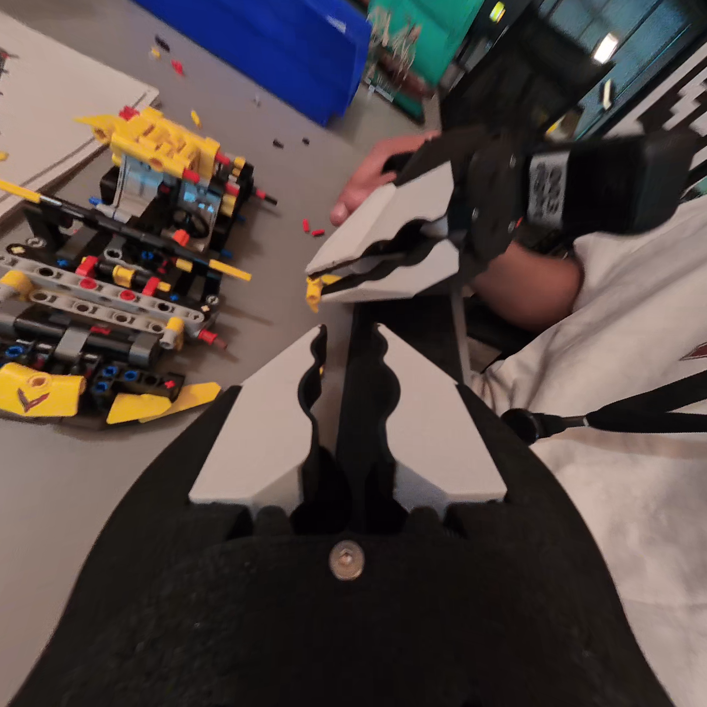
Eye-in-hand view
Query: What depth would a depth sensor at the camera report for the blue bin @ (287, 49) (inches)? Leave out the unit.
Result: 14.6
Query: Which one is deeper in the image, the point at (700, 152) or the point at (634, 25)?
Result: point at (634, 25)
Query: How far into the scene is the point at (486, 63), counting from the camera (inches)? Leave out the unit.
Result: 43.0
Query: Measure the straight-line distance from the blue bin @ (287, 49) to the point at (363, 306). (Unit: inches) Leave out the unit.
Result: 14.6
